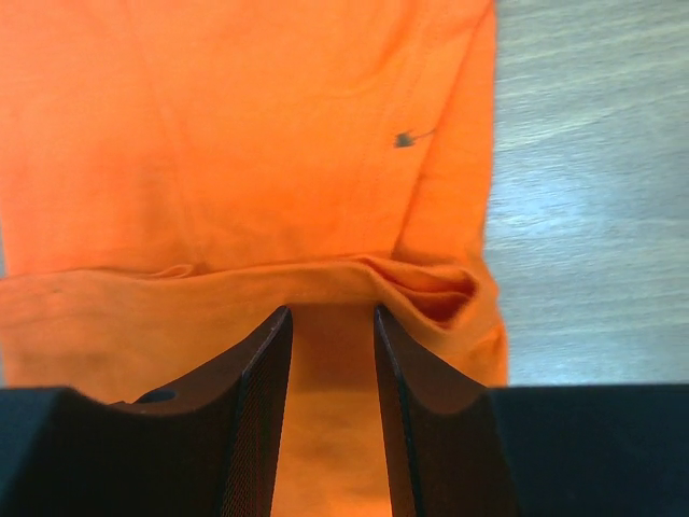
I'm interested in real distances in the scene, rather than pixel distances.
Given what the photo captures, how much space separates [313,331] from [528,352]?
0.09 metres

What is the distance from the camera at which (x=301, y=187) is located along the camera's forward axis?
6.29 inches

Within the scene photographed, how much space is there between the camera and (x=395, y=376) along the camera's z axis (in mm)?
87

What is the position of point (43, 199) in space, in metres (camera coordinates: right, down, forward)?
(-0.132, -0.027, 0.182)

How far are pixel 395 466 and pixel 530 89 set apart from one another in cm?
14.2

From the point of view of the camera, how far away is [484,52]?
152mm

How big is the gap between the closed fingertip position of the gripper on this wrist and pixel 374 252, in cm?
2.9

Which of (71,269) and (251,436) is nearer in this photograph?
(251,436)

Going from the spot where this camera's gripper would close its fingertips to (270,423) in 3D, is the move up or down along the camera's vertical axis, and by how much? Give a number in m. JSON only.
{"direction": "down", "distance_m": 0.022}

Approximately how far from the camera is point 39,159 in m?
0.18

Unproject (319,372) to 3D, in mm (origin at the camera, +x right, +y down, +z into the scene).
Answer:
(-11, 43, 164)

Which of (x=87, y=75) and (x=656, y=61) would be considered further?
(x=87, y=75)

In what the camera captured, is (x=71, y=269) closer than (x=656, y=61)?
No

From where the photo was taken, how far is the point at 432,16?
15.1 centimetres

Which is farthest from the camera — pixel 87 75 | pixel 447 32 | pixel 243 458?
pixel 87 75

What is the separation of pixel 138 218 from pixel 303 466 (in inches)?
4.80

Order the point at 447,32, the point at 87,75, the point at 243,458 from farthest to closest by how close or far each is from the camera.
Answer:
the point at 87,75, the point at 447,32, the point at 243,458

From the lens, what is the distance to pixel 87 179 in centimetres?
17.7

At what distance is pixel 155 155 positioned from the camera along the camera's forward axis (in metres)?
0.17

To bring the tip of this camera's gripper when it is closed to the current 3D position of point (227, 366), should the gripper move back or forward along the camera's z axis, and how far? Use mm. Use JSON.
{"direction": "back", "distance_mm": 57}

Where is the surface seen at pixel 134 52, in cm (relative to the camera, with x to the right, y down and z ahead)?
(-8.8, -8.6, 17.2)

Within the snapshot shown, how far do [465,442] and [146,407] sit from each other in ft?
0.15

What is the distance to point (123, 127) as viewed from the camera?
0.567 feet

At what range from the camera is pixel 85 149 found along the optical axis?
17.6 cm

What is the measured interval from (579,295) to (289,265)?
11.2 centimetres

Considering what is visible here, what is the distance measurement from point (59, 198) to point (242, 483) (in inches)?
6.28

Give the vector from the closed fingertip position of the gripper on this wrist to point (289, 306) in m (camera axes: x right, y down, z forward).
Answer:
(-0.016, -0.003, 0.010)
